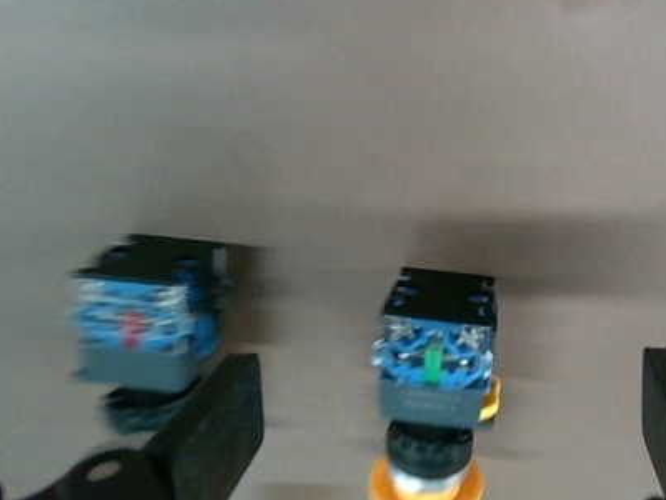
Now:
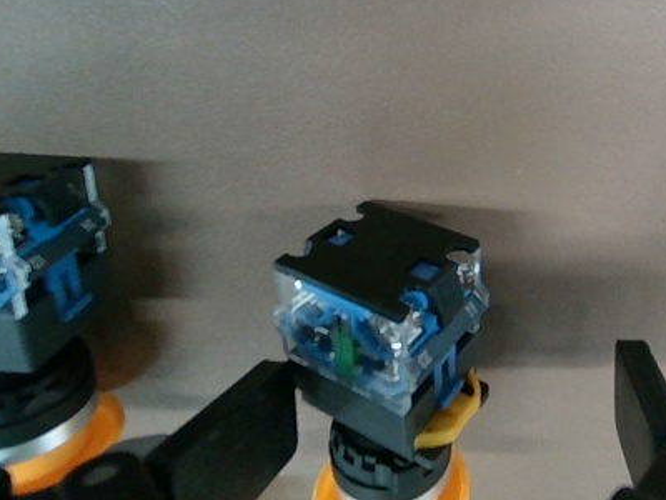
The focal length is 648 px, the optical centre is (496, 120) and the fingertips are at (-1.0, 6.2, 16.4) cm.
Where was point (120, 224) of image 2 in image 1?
[238, 289]
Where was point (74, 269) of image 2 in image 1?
[210, 320]
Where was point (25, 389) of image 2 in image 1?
[170, 404]
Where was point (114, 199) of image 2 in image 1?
[237, 272]
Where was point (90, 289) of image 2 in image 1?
[218, 335]
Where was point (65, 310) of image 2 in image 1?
[201, 349]
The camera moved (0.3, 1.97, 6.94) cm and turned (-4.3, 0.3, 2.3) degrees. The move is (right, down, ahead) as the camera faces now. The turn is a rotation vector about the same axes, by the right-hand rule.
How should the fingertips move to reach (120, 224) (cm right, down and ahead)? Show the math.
In image 1: (238, 289)
Lens distortion: small
Without the rotation = (238, 289) rotated by (4.3, -0.3, -2.3) degrees = (244, 248)
Parallax in x = 244 − 120 = 124 px
Pixels from centre = 244 − 496 = -252 px
Depth = (focal length × move right − pixels from centre × move ahead) / parallax = (648 × 0.3 − (-252) × 6.94) / 124 = (194.4 − (-1748.88)) / 124 = 1943.28 / 124 = 15.7 cm
Right of the camera = (x − centre x) × depth / focal length = (120 − 496) × 15.7 / 648 = -9.1 cm
Down from the camera = (y − centre y) × depth / focal length = (224 − 120) × 15.7 / 648 = 2.5 cm
From the fingertips = (right, down, depth) − fingertips = (-9.1, 2.5, 15.7) − (-1.0, 6.2, 16.4) = (-8.1, -3.7, -0.7) cm
Would closing now pinch that exact spot? no
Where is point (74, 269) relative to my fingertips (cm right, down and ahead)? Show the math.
In image 1: (210, 320)
Lens distortion: small
Without the rotation = (210, 320) rotated by (4.3, -0.3, -2.3) degrees = (219, 279)
Parallax in x = 219 − 74 = 145 px
Pixels from centre = 219 − 496 = -277 px
Depth = (focal length × move right − pixels from centre × move ahead) / parallax = (648 × 0.3 − (-277) × 6.94) / 145 = (194.4 − (-1922.38)) / 145 = 2116.78 / 145 = 14.6 cm
Right of the camera = (x − centre x) × depth / focal length = (74 − 496) × 14.6 / 648 = -9.5 cm
Down from the camera = (y − centre y) × depth / focal length = (269 − 120) × 14.6 / 648 = 3.4 cm
From the fingertips = (right, down, depth) − fingertips = (-9.5, 3.4, 14.6) − (-1.0, 6.2, 16.4) = (-8.5, -2.8, -1.8) cm
Would closing now pinch that exact spot? no
